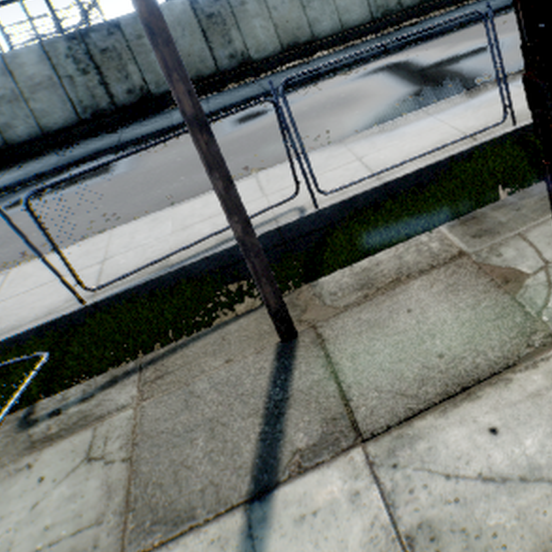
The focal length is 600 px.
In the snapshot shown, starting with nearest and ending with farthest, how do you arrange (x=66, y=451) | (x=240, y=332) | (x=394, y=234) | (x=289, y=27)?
(x=66, y=451)
(x=240, y=332)
(x=394, y=234)
(x=289, y=27)

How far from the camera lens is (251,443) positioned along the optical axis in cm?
601

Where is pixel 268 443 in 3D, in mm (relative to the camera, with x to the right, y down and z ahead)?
(-12, 1461, 5916)

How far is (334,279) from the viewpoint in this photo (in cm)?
782

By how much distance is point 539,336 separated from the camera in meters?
5.54

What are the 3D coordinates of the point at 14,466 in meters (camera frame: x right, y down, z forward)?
(-2.56, 1.83, 7.22)

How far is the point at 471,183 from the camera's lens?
8708 mm

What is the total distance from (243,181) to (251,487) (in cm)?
763

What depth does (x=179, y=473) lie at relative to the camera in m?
6.08

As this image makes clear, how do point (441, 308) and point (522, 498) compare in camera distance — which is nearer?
point (522, 498)

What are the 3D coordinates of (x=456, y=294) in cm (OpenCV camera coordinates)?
(200, 21, 655)

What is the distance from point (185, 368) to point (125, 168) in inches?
433

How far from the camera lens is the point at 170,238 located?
11.1 metres

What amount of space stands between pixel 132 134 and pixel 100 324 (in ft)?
39.2

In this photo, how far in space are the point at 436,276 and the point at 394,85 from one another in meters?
9.86

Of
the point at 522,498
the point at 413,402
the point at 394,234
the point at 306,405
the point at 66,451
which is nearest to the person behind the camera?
the point at 522,498

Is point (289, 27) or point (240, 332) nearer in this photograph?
point (240, 332)

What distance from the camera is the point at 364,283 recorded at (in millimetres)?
7475

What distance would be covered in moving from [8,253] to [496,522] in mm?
12385

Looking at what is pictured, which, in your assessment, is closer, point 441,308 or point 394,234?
point 441,308

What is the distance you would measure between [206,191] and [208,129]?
736cm

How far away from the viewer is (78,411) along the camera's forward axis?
24.9 feet

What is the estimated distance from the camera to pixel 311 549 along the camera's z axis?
4.84m
